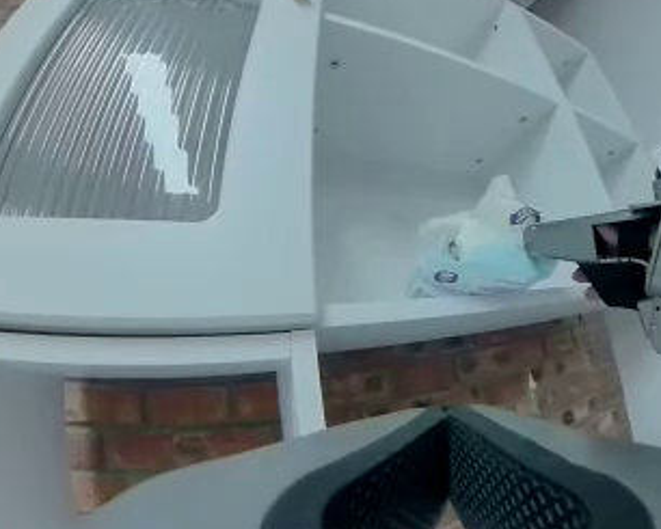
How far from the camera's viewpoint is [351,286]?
48.1 centimetres

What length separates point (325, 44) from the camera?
1.117 ft

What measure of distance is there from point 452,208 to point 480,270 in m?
0.362

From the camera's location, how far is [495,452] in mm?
73

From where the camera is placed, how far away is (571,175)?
0.381 meters

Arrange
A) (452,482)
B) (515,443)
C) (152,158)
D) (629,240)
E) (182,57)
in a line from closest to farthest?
1. (515,443)
2. (452,482)
3. (629,240)
4. (152,158)
5. (182,57)

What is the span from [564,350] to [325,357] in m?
0.549

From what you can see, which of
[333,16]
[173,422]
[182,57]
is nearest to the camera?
[182,57]

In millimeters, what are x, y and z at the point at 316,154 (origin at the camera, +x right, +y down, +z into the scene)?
(-28, -176, 525)

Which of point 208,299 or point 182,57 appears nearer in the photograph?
point 208,299

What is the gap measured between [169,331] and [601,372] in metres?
0.897

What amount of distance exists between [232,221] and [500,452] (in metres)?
0.182

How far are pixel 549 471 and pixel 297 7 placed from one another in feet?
1.261

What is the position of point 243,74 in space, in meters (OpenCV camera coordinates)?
(-0.075, -0.144, 0.242)

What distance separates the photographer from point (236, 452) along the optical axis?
0.437 meters

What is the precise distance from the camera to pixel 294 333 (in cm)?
20.2

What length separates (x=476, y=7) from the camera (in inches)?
20.08

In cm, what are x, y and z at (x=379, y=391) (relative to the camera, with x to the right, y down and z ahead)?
(6.9, 20.3, 50.5)

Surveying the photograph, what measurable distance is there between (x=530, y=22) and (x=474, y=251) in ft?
2.162

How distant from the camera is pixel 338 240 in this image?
496 mm

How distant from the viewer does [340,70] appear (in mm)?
377

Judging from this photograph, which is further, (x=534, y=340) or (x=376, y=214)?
(x=534, y=340)
